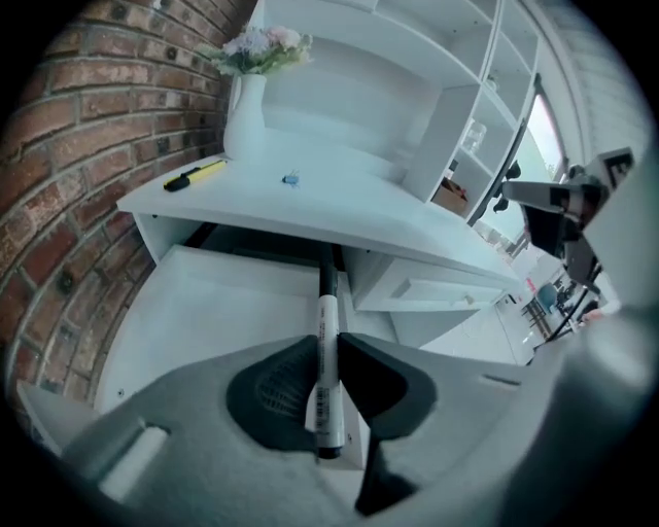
Prompt: Estimate the camera's range to the drawer @ (200,297). I need it in cm. Don't use digits.
Response: Twenty-five centimetres

Prompt: In three-dimensional space, how far apart are the marker @ (324,360) and the drawer @ (200,297) (cm)? Don't use digits.
Response: Twenty-nine centimetres

Prompt: What's the straight distance from the point at (332,229) over to the point at (348,250) (cm)? Don't use digits.
Response: Nineteen centimetres

Prompt: Which is farther from the spot the photo was taken from, the point at (369,308) or the marker @ (324,360)?
Response: The point at (369,308)

